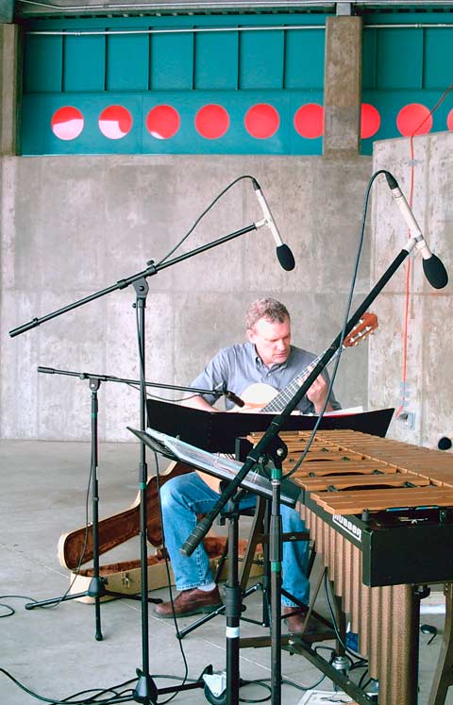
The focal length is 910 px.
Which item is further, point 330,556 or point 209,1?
point 209,1

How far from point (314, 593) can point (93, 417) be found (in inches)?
46.9

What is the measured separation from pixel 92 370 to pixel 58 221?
1.69 metres

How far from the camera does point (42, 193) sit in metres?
10.1

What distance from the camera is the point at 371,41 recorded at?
32.8 feet

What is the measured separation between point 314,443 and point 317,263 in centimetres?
625

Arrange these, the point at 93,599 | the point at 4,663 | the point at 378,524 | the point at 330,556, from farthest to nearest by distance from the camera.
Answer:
the point at 93,599 > the point at 4,663 > the point at 330,556 > the point at 378,524

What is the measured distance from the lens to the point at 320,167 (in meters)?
9.64

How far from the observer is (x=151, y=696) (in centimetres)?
315

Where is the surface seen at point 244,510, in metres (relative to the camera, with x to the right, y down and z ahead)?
(0.08, 0.70, 4.08)

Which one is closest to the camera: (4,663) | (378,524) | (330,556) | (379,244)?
(378,524)

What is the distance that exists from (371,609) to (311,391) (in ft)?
5.79

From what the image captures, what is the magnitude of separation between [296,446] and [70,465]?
523 centimetres

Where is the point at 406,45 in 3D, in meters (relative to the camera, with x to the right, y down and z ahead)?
(1.97, -3.35, 9.97)

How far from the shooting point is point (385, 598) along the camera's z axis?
2574 millimetres

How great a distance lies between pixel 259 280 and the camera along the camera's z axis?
974 cm

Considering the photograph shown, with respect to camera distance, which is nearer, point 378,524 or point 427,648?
point 378,524

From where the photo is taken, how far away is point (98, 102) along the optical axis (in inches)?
409

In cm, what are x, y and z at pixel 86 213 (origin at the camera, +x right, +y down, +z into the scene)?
(-154, -152, 1000)

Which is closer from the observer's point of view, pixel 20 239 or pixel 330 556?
pixel 330 556

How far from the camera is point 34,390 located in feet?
33.1

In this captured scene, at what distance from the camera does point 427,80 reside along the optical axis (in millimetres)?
9930

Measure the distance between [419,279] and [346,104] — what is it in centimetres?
301
